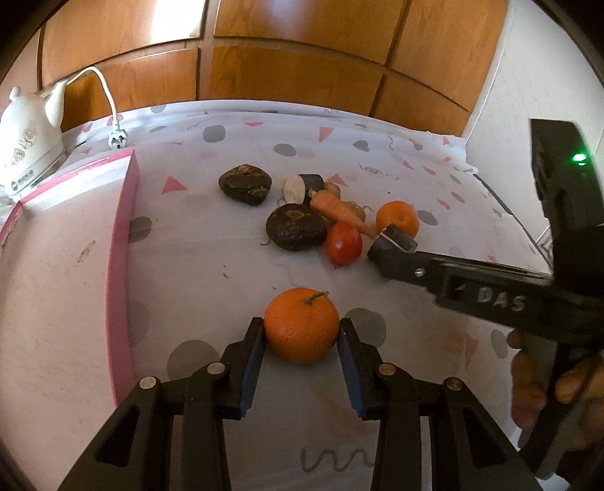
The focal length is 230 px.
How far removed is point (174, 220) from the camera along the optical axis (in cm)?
16.4

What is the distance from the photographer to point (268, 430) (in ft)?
0.294

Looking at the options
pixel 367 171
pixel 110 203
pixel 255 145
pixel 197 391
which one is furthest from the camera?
pixel 367 171

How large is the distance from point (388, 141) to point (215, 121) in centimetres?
29.5

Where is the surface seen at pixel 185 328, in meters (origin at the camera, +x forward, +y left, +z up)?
(0.114, 0.064, -0.036)

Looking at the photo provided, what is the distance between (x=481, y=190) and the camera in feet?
1.352

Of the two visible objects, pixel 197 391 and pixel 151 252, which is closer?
pixel 197 391

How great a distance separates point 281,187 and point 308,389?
185 millimetres

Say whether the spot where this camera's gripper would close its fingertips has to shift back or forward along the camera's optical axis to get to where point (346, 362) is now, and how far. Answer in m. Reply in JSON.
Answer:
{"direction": "back", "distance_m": 0.037}

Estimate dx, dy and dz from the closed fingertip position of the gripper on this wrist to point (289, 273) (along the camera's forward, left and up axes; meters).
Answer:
(0.025, 0.007, 0.028)

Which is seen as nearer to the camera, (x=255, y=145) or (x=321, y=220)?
(x=321, y=220)

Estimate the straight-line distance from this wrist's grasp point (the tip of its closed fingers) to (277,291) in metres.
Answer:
0.026

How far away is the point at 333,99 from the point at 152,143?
1.231ft

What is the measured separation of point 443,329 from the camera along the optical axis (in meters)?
0.147

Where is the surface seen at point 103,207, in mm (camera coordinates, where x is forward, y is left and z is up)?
(153, 183, 52)

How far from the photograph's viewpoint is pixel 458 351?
136mm

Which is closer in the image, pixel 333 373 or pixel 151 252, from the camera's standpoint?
pixel 333 373

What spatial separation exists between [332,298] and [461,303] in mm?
86

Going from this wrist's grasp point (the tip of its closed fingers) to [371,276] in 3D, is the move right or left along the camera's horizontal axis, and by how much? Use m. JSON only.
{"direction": "right", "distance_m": 0.054}

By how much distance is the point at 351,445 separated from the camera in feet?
0.294

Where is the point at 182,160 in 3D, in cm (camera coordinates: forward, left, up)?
(22.1, 13.3, 11.7)

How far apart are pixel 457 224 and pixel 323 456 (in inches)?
12.07

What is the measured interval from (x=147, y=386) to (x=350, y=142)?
38.3cm

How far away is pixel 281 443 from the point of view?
0.283 feet

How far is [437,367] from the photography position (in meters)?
0.126

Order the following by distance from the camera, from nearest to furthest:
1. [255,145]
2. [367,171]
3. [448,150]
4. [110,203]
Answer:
[110,203] < [255,145] < [367,171] < [448,150]

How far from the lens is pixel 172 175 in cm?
20.1
